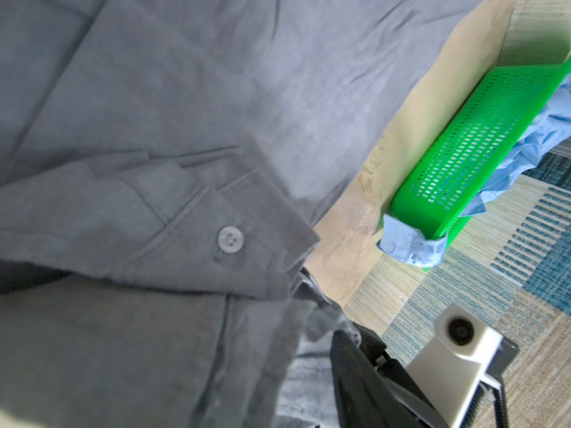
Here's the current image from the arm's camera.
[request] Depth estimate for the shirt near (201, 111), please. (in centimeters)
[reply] ~12.0 centimeters.
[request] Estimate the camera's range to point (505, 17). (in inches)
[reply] ~14.9 inches.
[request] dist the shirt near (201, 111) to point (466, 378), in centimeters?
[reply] ~25.7 centimeters.
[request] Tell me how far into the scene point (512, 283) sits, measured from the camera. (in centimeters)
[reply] ~55.6 centimeters.
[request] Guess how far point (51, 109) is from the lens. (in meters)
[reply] ~0.085 meters.
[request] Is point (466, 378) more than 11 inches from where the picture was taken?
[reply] No.
